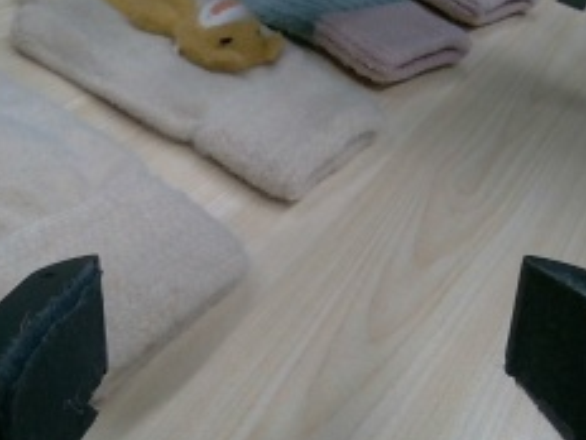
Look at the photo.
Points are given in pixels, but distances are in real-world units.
| distance the point at (13, 3) to the point at (579, 137) | 302 mm. |
| depth at the point at (13, 3) | 282 mm. |
| depth of the point at (577, 104) | 319 mm. |
| shallower of the point at (579, 137) and the point at (284, 137) | The point at (284, 137). |
| nearer the camera, the point at (289, 340) or the point at (263, 175) | The point at (289, 340). |
| the point at (440, 415) distance from lens | 166 mm. |
| est. distance the point at (284, 137) to the point at (263, 175) | 22 mm. |
| true distance the point at (289, 340) to the point at (577, 104) | 239 mm. |
